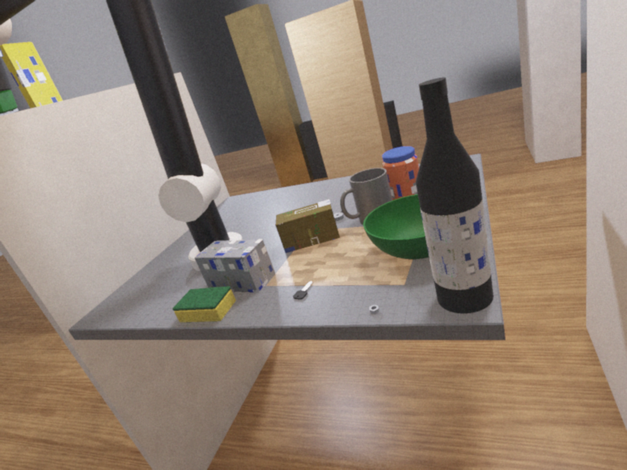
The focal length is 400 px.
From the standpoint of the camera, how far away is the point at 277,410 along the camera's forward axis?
4.227 ft

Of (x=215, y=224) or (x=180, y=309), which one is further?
(x=215, y=224)

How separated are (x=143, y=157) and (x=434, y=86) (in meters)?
0.87

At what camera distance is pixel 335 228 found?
2.774 feet

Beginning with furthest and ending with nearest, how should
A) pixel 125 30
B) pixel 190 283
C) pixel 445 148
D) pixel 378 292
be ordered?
pixel 190 283, pixel 125 30, pixel 378 292, pixel 445 148

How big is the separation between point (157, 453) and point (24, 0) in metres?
1.03

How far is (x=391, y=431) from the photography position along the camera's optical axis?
1.11 metres

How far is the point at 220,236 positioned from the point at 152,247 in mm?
280

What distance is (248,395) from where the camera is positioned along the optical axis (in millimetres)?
1384

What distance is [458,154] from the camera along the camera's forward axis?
46.1 centimetres

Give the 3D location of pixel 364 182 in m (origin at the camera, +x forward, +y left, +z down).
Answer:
(0.820, -0.106, -0.108)

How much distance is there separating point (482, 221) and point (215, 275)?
0.50 m

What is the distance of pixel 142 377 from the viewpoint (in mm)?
992

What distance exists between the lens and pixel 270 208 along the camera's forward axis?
1.16 metres

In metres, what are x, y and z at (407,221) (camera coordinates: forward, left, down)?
(0.780, -0.184, -0.027)

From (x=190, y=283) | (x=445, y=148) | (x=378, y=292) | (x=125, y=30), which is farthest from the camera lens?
(x=190, y=283)

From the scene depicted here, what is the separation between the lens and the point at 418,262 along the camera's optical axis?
0.69 meters

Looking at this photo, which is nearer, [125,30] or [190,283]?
[125,30]

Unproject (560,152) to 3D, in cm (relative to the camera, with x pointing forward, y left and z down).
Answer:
(238.1, -148.2, -49.6)

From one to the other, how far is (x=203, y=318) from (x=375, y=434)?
0.69 meters

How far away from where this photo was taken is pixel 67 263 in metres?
0.85

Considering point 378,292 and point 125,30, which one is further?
point 125,30

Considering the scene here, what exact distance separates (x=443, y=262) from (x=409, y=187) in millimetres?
403
